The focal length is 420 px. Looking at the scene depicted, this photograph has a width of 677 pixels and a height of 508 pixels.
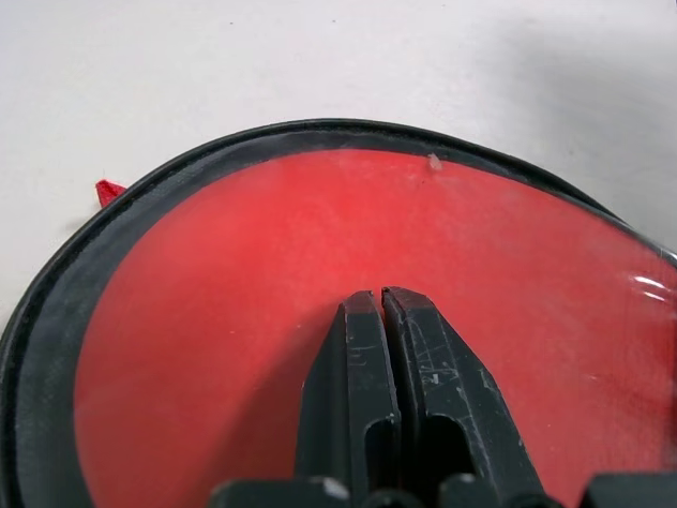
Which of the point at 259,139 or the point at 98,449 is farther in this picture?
the point at 259,139

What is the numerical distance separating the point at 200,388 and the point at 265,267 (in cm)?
3.6

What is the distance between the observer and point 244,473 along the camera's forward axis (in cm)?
8.5

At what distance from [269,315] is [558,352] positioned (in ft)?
0.250

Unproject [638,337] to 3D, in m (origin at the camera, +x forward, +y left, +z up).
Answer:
(0.115, -0.083, -0.023)

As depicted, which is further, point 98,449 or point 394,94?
point 394,94

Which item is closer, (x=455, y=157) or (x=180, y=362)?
(x=180, y=362)

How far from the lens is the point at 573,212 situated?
0.469 ft

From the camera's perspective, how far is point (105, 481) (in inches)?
3.18

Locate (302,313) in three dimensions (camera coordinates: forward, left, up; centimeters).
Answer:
(10.9, 0.9, -1.5)

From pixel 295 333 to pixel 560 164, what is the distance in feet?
0.475

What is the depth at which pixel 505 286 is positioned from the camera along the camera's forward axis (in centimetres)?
12.1

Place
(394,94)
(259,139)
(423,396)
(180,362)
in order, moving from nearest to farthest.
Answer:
(423,396)
(180,362)
(259,139)
(394,94)

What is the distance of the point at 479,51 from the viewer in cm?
23.6

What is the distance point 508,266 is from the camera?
12.5 cm

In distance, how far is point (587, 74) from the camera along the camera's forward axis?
0.234 metres

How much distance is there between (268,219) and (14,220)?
0.084m

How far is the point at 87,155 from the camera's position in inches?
6.06

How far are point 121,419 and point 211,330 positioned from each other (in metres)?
0.027

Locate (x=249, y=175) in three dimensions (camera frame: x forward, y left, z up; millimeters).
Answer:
(131, 28, 24)

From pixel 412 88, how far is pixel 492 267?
11.8cm

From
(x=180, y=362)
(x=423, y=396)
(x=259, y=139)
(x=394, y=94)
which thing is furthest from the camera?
(x=394, y=94)

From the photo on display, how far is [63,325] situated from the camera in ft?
0.321
